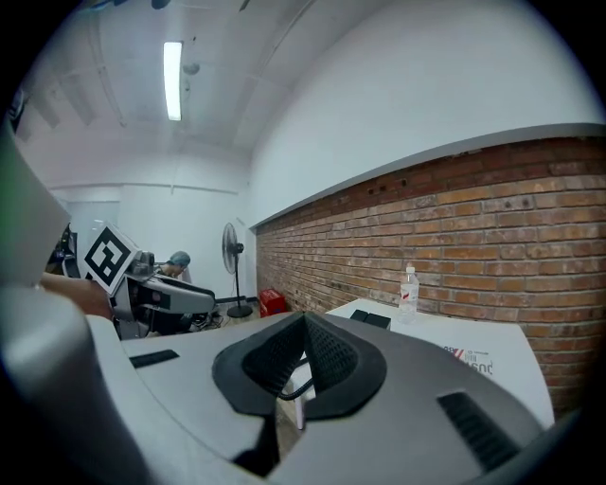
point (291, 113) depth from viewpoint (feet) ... 4.4
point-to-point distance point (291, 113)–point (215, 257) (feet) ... 8.3
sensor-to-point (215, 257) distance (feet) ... 7.8
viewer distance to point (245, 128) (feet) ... 6.9
